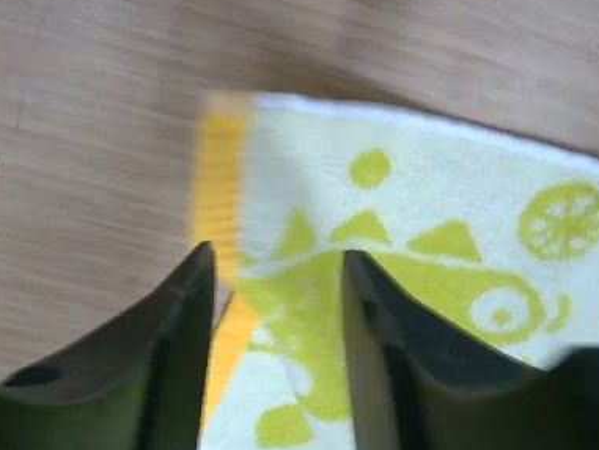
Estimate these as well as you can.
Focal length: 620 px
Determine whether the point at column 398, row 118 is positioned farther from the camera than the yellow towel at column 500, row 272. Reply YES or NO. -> NO
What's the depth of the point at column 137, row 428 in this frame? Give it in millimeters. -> 69 millimeters
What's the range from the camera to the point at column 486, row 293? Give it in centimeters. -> 24.5 centimeters
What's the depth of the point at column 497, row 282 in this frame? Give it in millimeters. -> 242 millimeters
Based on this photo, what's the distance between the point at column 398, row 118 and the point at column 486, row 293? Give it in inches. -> 3.4 inches
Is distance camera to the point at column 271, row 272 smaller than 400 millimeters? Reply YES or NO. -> YES
